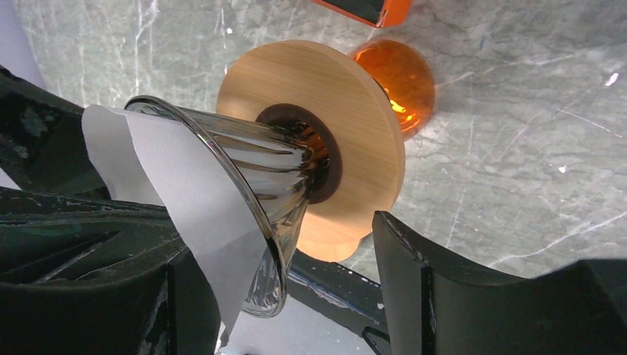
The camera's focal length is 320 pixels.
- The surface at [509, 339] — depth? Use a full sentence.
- The distance between the lens and the surface at [509, 339] is 1.9in.
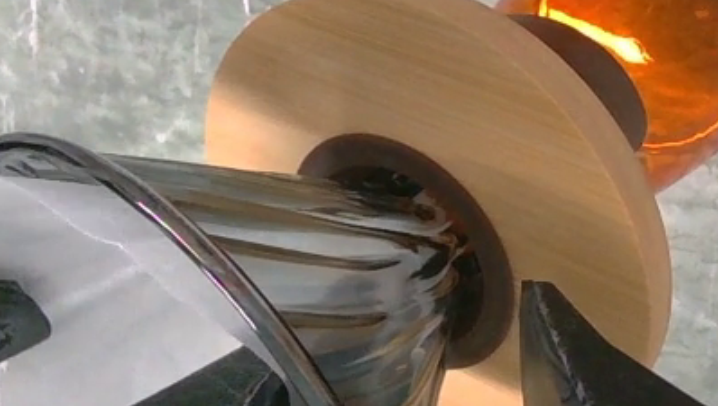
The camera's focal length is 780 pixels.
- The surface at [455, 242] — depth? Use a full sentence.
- The distance between the lens and the surface at [455, 242] is 6.4in.
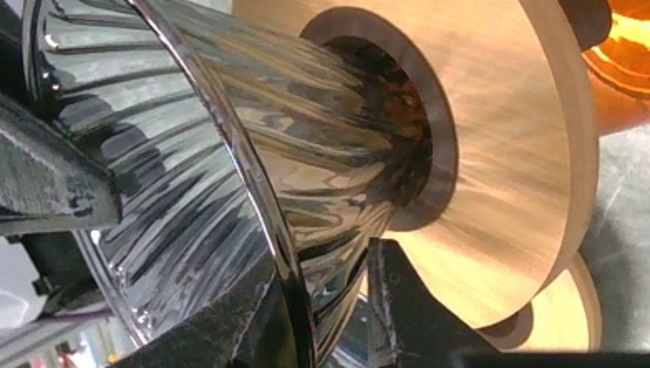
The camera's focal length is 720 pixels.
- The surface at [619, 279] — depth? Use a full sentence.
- The distance between the lens and the surface at [619, 279] is 12.6in.
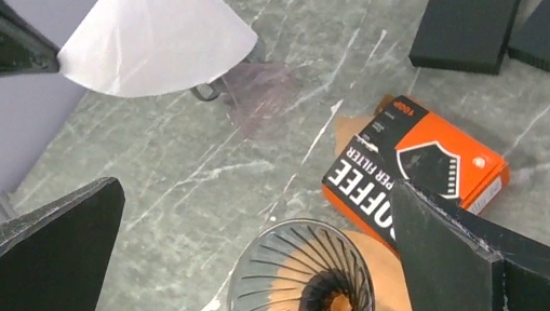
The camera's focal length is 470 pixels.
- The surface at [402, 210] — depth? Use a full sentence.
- The distance between the lens and the surface at [402, 210] is 5.4in.
